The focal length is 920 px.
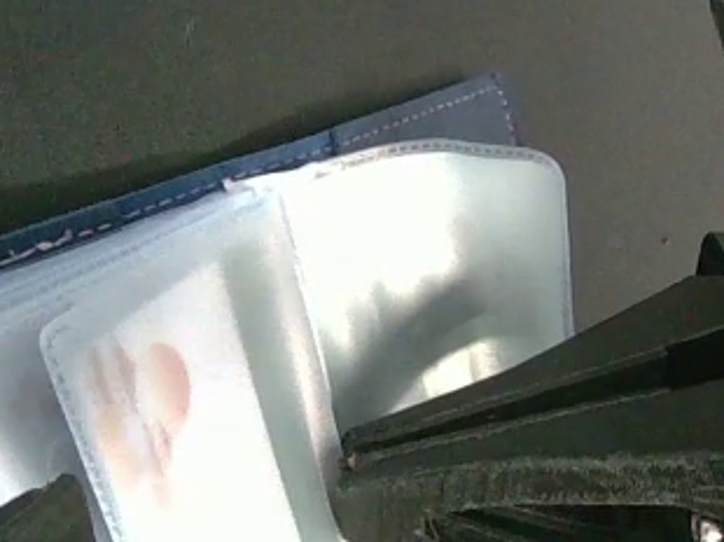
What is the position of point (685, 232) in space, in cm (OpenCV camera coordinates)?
(10.2, -1.2, 28.1)

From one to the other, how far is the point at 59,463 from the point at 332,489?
52 millimetres

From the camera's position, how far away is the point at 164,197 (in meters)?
0.153

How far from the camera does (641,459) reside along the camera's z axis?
0.454ft

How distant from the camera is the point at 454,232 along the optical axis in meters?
0.173

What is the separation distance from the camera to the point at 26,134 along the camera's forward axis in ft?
0.460

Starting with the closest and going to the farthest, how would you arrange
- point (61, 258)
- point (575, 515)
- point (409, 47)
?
point (61, 258), point (575, 515), point (409, 47)

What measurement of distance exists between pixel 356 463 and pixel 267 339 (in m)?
0.029

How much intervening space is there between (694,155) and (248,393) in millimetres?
192

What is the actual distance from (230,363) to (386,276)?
0.125ft

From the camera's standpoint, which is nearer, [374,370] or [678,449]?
[678,449]

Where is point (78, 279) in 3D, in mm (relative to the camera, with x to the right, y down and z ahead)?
(-38, 1, 129)

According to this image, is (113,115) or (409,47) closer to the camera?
(113,115)

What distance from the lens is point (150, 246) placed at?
13.8 cm

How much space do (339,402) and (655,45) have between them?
16.3cm

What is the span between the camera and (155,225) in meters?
0.142

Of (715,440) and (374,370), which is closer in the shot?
(715,440)

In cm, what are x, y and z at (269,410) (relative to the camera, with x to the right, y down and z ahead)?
(-1.5, 2.2, 15.4)

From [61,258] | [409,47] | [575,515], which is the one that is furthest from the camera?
[409,47]

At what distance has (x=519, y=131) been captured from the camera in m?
0.221

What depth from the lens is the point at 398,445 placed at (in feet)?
0.545

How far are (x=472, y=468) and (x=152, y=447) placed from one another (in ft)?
0.166

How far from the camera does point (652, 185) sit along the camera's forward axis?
0.874 feet
